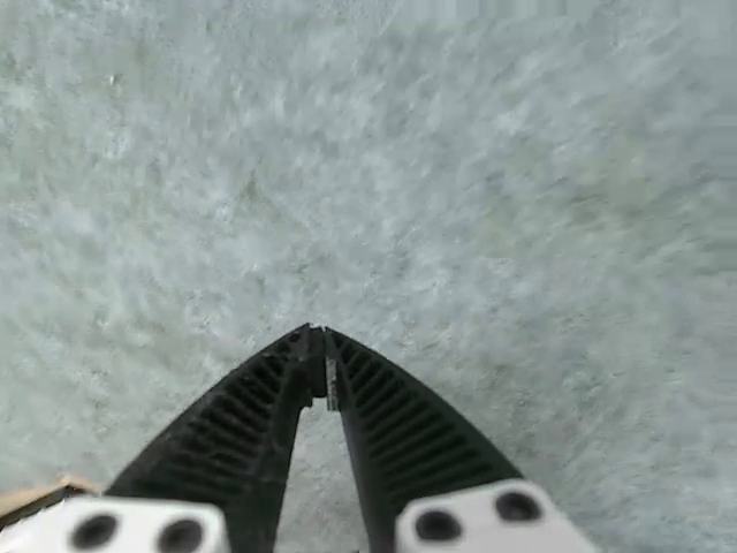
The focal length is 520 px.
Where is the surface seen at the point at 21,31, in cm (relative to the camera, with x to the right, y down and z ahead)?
(-11.7, -8.2, 17.9)

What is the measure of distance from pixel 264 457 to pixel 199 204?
0.457 feet

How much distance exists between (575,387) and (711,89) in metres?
0.132

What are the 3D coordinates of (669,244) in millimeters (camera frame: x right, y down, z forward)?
(114, -9, 194)

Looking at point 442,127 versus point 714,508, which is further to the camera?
point 714,508

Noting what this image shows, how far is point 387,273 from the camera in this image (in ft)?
0.713

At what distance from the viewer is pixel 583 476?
259mm

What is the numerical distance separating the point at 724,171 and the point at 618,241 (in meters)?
0.041

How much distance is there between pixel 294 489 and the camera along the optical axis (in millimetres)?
255

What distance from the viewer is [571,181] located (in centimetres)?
18.6

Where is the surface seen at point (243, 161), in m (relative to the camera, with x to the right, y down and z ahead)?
(-0.045, -0.040, 0.198)

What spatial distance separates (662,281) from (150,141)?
202 millimetres

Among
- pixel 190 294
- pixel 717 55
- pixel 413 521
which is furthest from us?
pixel 190 294

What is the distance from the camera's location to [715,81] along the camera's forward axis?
0.551 ft

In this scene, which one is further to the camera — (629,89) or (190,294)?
(190,294)

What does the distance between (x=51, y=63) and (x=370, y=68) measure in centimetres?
11.3

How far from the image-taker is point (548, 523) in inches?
2.90

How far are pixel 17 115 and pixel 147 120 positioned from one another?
48 mm

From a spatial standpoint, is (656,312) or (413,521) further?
(656,312)

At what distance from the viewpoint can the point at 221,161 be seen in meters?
0.199

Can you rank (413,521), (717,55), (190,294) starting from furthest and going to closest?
(190,294), (717,55), (413,521)

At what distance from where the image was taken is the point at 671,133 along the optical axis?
0.176 m

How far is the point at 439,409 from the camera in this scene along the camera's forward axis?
0.100 m
